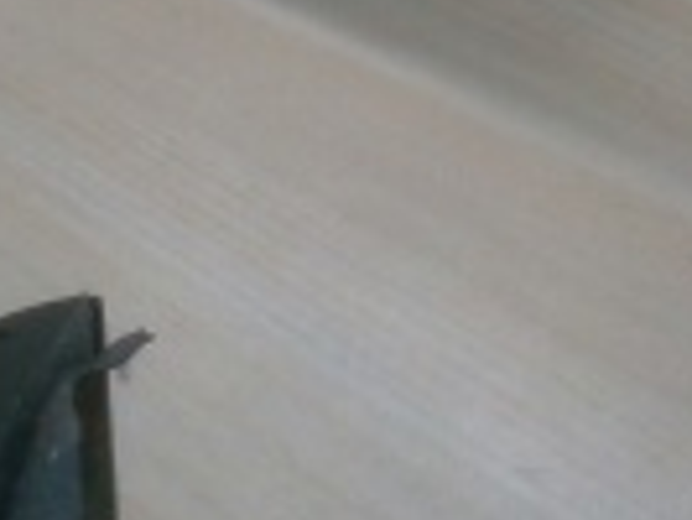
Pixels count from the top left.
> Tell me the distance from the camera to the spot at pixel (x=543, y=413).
Around 15.6 cm
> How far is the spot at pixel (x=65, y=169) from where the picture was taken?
Around 19.9 cm
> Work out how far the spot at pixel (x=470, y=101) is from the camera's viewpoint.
Around 19.1 cm
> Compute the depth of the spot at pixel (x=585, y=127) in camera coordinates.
Around 18.3 cm
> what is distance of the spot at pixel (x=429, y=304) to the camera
Around 16.9 cm
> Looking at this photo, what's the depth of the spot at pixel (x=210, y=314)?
Around 17.5 cm
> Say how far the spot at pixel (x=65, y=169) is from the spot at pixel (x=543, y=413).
Around 9.5 cm
